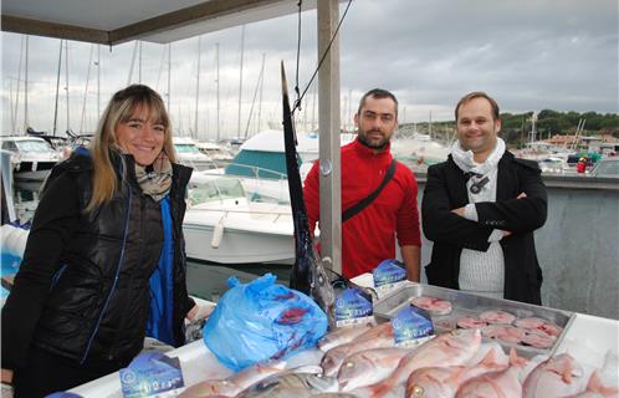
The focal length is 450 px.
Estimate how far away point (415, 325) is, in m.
1.529
